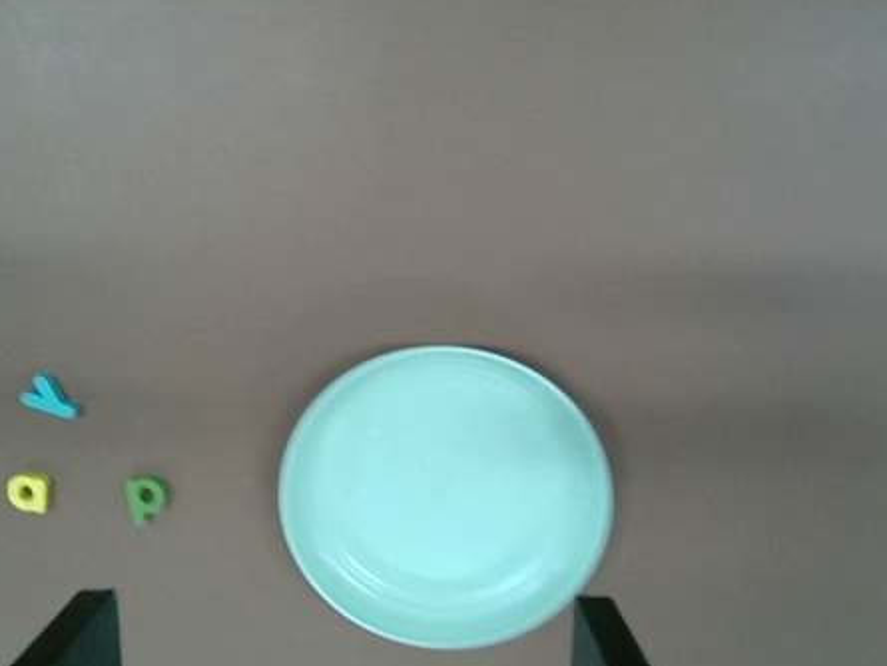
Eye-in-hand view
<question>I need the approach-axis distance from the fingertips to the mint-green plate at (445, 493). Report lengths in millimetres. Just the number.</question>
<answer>314</answer>
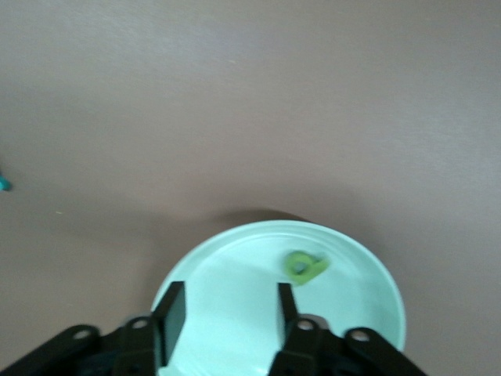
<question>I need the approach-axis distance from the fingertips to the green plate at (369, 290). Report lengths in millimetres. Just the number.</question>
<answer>73</answer>
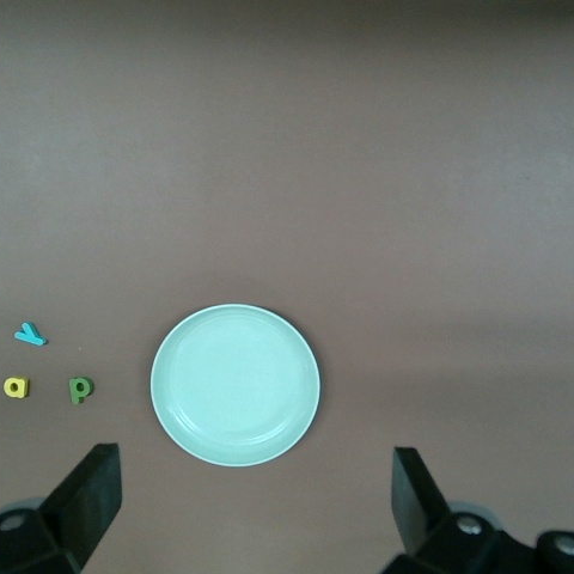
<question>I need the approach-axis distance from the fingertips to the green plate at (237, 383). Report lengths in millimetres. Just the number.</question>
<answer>390</answer>
